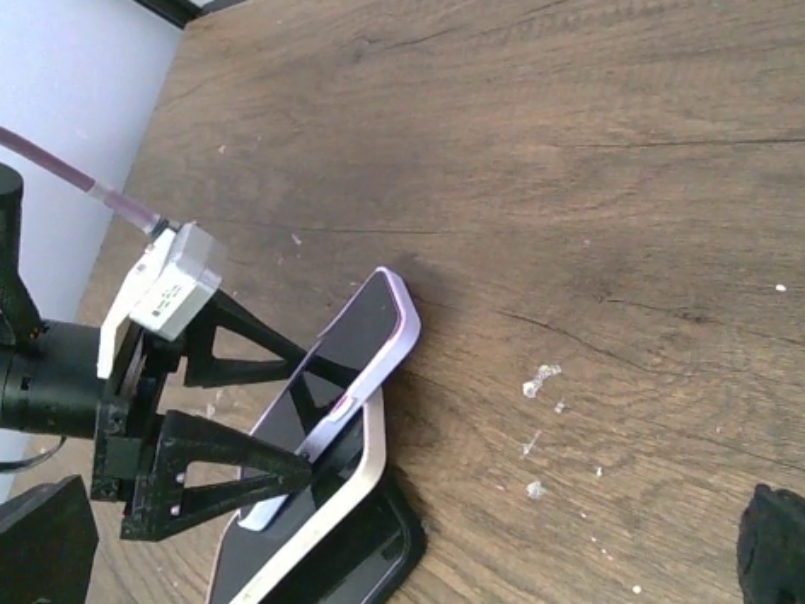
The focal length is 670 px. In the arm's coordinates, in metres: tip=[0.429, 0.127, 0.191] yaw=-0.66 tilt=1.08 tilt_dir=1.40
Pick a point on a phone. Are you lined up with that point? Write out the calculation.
Phone: pixel (347, 470)
Where the gripper would land, going straight down: (783, 578)
Offset right in the image ≈ -0.175 m
Offset up in the image ≈ 0.051 m
Image right, in the arm's axes = (cos(yaw), sin(yaw)) = (cos(-0.66), sin(-0.66)) = (0.790, -0.613)
Image up, in the arm's axes = (-sin(yaw), cos(yaw)) = (0.613, 0.790)
Move = offset right × image right + offset up × image up = -0.175 × (0.790, -0.613) + 0.051 × (0.613, 0.790) = (-0.107, 0.148) m
Goal = tip + move = (0.429, 0.127) + (-0.107, 0.148) = (0.322, 0.275) m
Length of the move = √((-0.107)² + 0.148²) = 0.183 m
Lined up (within 0.02 m)? 0.183 ≥ 0.02, so no
